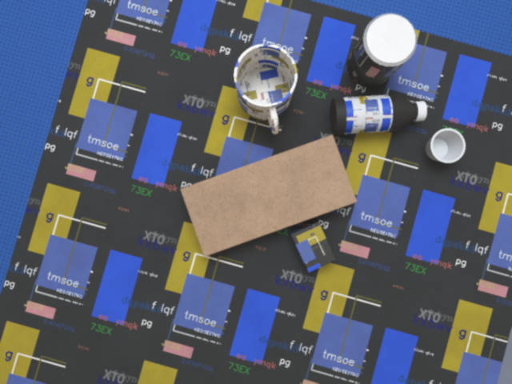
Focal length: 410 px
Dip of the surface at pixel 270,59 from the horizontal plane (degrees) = 90 deg
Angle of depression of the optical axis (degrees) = 88 deg
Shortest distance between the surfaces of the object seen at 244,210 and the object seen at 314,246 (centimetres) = 0.9 cm
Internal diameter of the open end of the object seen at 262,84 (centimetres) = 8.1 cm
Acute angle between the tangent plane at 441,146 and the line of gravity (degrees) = 89 deg
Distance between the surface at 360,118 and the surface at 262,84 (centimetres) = 16.7 cm
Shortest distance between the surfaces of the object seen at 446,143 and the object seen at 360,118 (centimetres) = 2.7 cm
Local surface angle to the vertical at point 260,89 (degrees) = 90 deg
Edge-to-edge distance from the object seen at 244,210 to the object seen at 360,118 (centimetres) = 0.4 cm
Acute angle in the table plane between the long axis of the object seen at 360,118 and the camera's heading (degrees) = 88 deg
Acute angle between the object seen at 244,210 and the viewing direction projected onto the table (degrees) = 71 deg
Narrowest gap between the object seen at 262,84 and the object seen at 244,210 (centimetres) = 3.0 cm
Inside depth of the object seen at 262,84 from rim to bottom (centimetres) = 8.9 cm
